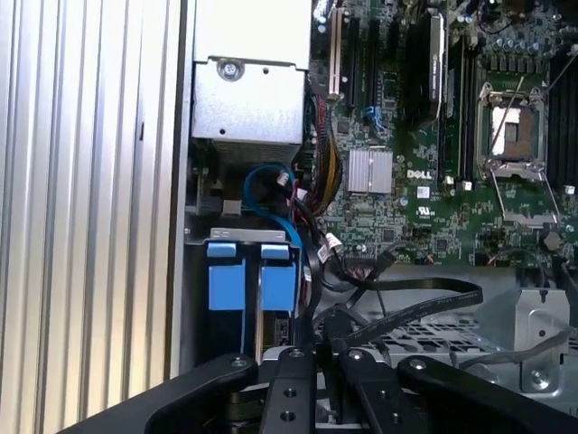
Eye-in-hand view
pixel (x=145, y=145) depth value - 0.358 meters
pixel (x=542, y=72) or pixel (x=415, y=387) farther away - Pixel (x=542, y=72)
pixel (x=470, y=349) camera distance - 0.291 meters
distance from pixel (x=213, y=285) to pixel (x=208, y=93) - 0.109 meters
